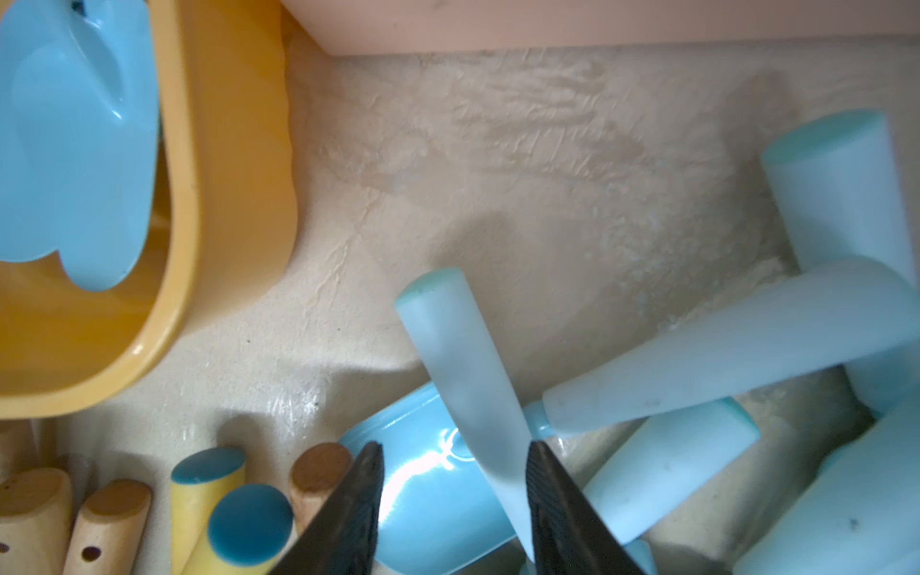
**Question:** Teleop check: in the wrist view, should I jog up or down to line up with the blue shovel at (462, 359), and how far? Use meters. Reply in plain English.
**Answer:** Just 0.021 meters up.

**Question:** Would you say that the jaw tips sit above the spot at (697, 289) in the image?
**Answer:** No.

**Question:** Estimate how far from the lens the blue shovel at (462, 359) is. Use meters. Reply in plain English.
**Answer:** 0.105 meters or so.

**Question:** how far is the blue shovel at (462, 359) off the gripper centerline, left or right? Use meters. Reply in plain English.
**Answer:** Maybe 0.002 meters right.

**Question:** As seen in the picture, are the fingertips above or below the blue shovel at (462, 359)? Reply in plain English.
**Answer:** In the picture, the fingertips are below the blue shovel at (462, 359).

